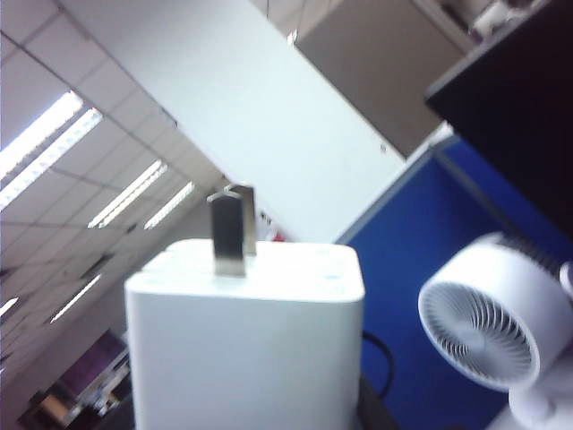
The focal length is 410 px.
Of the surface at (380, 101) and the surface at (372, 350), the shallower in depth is the surface at (372, 350).
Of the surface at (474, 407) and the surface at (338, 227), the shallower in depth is the surface at (474, 407).
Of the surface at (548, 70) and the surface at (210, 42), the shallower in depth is the surface at (548, 70).
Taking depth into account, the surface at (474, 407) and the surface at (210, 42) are 1.59 m apart.
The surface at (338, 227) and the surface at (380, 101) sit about 0.57 m from each other.
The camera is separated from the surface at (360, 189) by 1.74 m.
